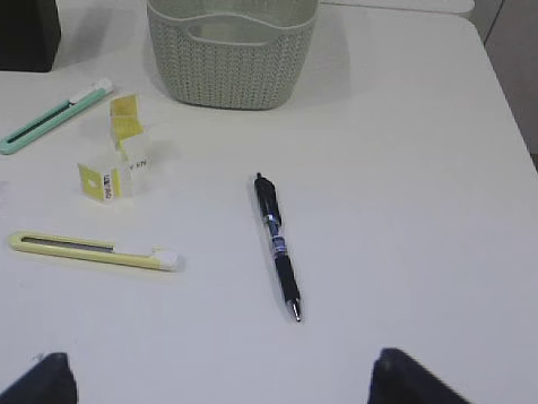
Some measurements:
Question: Forward gap along the tool axis between gripper tips and the green basket @ <227, 53> in centimetres? Just the number.
Answer: 40.3

Question: Robot, is the pen @ <265, 187> under 50 centimeters from your finger tips? Answer yes or no.
Answer: yes

Question: What is the lateral distance, with direction, from the gripper tips to the green basket @ <227, 53> in centimetres? Just the number. Count right as positive.
Answer: +1.4

Question: Looking through the gripper camera, what's the vertical distance between the gripper's aim line and the green basket @ <227, 53> in centimetres? Just the number. Positive means up.
Answer: +3.0

